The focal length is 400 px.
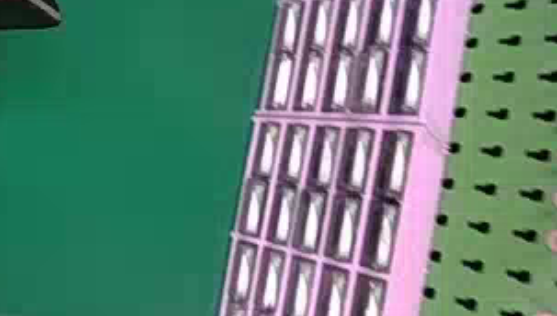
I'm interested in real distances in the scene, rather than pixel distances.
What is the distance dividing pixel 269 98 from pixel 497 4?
0.33 meters

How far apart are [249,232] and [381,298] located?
0.599 feet

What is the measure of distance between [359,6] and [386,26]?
0.162 feet

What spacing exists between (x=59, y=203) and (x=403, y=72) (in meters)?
0.40

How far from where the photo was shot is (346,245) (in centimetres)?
44.5

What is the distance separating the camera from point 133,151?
0.43m

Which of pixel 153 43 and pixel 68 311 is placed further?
pixel 153 43

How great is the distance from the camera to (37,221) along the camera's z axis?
36.8cm

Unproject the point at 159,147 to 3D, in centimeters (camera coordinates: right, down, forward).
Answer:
(-14.0, -1.2, 45.7)

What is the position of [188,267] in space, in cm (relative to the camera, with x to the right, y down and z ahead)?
(-11.4, 13.8, 49.0)

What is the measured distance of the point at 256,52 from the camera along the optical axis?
550 millimetres

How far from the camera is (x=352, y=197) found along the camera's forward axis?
45.2 centimetres

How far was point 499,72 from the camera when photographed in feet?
1.79

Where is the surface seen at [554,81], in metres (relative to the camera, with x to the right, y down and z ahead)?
(0.342, -0.094, 0.517)

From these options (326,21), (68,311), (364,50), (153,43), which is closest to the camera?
(68,311)

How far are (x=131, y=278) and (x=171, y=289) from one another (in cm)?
5.8

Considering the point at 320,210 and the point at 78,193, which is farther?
the point at 320,210

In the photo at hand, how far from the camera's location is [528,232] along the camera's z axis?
496mm

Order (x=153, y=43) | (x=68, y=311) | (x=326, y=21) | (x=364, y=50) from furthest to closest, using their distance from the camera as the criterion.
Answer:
(x=326, y=21) > (x=364, y=50) > (x=153, y=43) > (x=68, y=311)

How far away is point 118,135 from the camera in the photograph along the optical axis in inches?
16.67

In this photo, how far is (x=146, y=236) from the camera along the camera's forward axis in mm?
449

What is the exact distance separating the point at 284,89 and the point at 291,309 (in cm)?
28.1

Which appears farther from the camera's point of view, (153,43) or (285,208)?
(285,208)
